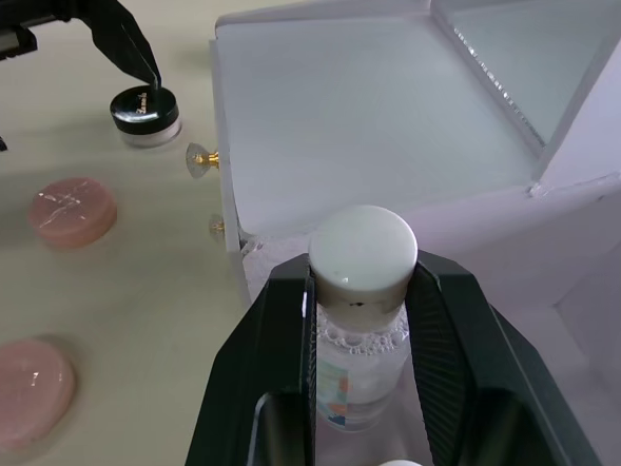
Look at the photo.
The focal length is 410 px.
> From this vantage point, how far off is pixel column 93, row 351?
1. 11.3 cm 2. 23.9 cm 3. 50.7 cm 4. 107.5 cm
2.
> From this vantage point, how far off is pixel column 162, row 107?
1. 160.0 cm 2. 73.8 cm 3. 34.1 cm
3.
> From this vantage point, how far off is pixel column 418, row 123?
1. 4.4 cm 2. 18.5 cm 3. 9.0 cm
2.
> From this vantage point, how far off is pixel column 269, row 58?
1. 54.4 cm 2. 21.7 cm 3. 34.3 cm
2.
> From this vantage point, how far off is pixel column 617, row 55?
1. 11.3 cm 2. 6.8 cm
1.
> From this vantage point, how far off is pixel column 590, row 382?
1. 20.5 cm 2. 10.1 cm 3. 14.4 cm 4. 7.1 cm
1.
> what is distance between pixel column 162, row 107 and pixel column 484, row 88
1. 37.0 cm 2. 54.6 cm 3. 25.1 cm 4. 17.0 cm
3.
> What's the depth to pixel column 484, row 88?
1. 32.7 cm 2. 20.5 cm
2.
